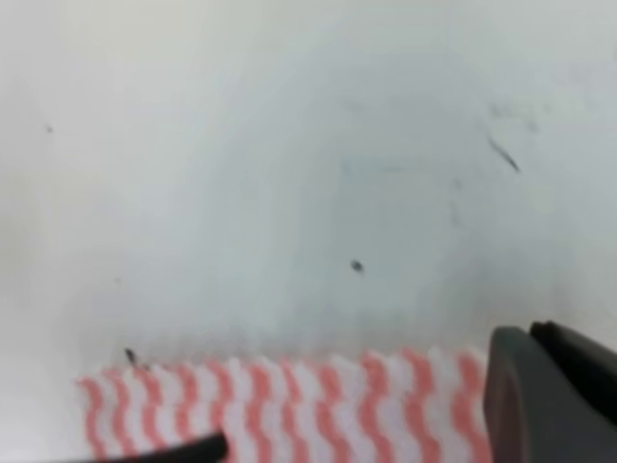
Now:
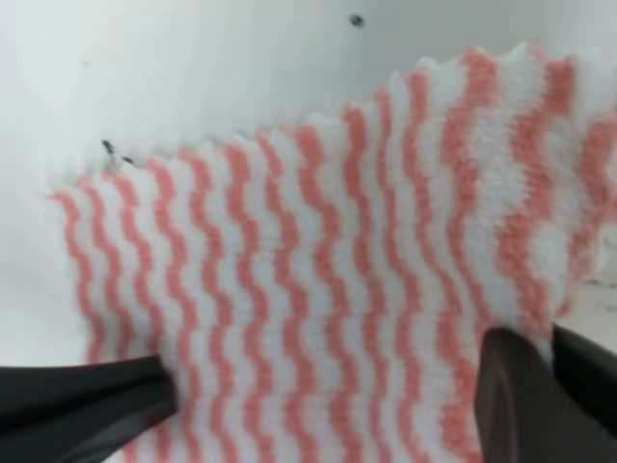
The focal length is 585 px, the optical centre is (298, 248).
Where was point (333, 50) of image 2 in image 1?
[336, 283]
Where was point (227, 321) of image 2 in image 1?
out of view
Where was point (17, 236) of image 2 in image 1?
[25, 425]
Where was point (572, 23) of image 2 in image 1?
[533, 283]
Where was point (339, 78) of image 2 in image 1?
[341, 306]
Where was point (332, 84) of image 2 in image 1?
[334, 311]
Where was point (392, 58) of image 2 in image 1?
[386, 295]
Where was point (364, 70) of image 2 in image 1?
[363, 302]
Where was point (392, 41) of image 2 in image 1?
[386, 281]
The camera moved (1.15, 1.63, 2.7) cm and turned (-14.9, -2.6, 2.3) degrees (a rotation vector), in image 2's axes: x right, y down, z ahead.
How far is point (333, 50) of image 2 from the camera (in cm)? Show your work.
Same point in image 1: (336, 283)
Lens distortion: small
Without the rotation = (336, 283) rotated by (14.9, 2.6, -2.3) degrees = (362, 127)
Shift in y = 127 - 50 = 77 px
Pixels from centre = 127 - 248 = -121 px
Depth = (focal length × move down - pixels from centre × move ahead) / shift = (585 × 1.63 - (-121) × 2.7) / 77 = (953.55 - (-326.7)) / 77 = 1280.25 / 77 = 16.6 cm
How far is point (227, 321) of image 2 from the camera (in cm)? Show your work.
Same point in image 1: out of view, so can't triangulate
Depth ≈ 16.4 cm
